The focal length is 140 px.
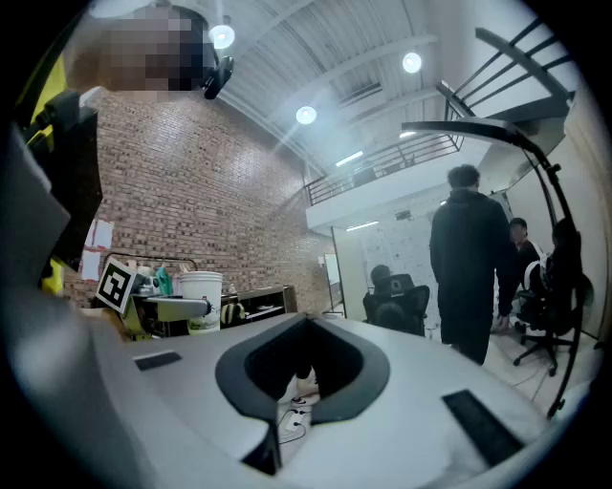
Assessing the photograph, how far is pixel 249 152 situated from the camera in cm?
252.6

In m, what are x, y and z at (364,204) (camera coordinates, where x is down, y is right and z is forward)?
(-0.854, 1.280, 3.035)

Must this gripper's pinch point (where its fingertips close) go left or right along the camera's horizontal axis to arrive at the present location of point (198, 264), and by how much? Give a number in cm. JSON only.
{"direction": "left", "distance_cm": 137.6}

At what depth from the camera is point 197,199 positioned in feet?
5.425

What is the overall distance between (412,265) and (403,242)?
388 mm

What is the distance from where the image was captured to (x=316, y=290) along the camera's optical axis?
3.589 meters

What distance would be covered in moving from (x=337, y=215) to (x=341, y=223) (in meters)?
0.298

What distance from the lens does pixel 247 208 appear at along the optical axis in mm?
2348

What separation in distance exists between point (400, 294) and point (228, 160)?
9.676 feet

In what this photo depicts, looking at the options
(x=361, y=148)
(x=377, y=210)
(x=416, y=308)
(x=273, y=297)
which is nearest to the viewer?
(x=416, y=308)

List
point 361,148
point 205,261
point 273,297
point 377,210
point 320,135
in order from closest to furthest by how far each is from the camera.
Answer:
point 205,261 < point 273,297 < point 377,210 < point 320,135 < point 361,148

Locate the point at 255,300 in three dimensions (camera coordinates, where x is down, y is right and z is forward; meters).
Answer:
(0.876, -0.785, 2.056)

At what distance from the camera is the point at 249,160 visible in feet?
8.238

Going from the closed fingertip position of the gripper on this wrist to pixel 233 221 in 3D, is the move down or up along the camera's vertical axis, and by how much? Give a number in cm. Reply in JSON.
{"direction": "up", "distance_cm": 39.9}

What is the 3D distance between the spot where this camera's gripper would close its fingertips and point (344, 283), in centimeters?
182.8

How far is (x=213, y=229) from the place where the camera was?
1.817 meters

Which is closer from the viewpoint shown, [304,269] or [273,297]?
[273,297]

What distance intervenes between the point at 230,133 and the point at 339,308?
197.69 inches

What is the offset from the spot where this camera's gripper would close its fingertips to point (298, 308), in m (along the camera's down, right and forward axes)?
(1.343, -0.174, 2.842)

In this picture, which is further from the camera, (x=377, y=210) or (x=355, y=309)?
(x=377, y=210)

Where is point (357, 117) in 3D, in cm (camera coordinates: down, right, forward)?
(-367.6, 146.1, 332.3)

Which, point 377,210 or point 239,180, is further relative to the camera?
point 377,210

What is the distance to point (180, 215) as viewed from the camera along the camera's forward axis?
1.447m

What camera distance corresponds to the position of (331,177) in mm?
4078

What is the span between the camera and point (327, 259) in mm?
3850

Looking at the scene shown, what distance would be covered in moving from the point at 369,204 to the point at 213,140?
128.22 inches

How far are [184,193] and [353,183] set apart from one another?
3.467 meters
